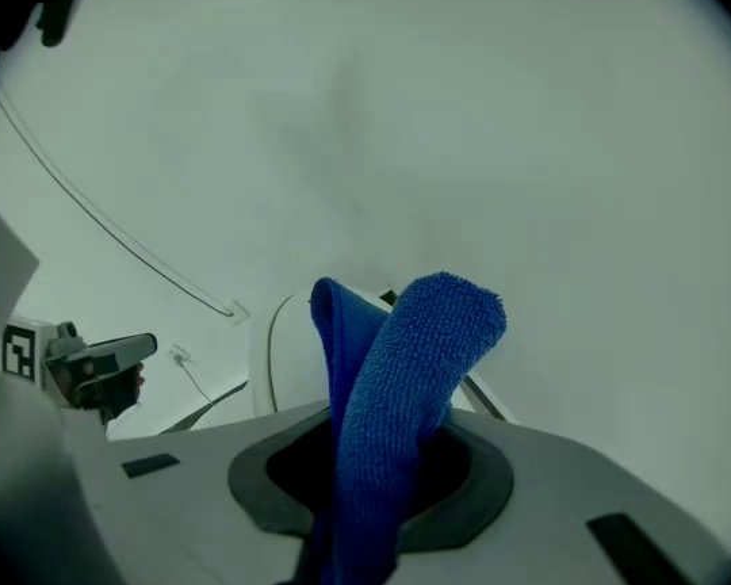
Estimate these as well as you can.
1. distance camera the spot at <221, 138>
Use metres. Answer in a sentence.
From where the picture was taken, the spot at <221, 138> is about 0.397 m away.
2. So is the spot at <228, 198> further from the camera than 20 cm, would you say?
yes
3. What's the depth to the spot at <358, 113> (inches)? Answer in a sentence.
The distance from the camera to the spot at <358, 113> is 15.3 in.
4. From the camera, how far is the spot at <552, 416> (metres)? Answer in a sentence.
The z-distance from the camera to the spot at <552, 416> is 0.337 m.
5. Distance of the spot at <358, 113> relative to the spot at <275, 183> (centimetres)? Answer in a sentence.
The estimated distance from the spot at <358, 113> to the spot at <275, 183> is 29.4 cm.
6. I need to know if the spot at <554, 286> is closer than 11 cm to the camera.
no
